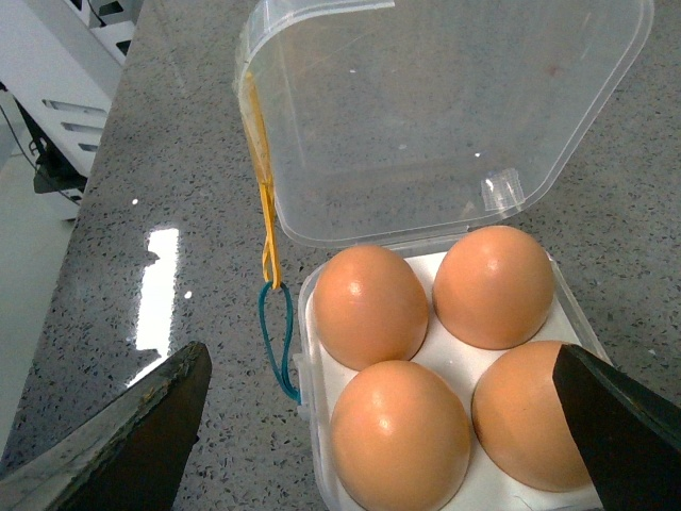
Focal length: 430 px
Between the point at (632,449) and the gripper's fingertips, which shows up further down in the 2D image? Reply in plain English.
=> The point at (632,449) is further down in the 2D image.
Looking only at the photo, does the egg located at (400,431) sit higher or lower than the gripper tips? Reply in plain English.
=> In the photo, the egg located at (400,431) appears lower than the gripper tips.
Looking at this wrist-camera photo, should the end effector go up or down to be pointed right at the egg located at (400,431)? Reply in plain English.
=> The gripper, to aim squarely at the egg located at (400,431), must move in the image down.
